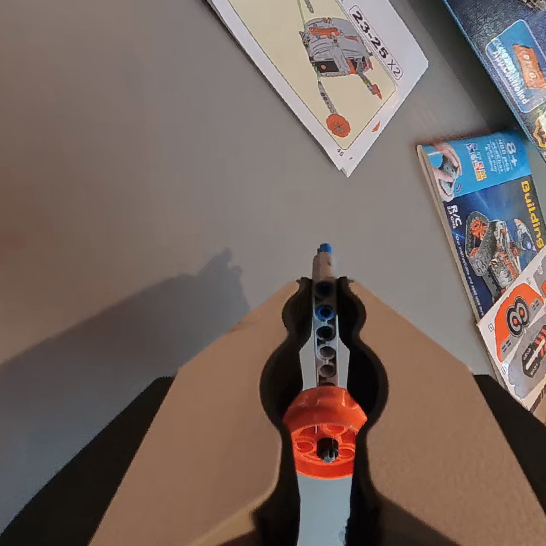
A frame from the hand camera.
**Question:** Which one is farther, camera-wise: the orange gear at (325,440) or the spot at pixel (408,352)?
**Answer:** The orange gear at (325,440)

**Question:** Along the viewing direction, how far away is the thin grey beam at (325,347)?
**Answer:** 153 mm

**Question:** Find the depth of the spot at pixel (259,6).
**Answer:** 245 mm

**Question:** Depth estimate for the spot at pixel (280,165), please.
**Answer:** 231 mm

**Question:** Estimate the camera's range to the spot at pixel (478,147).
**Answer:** 319 mm

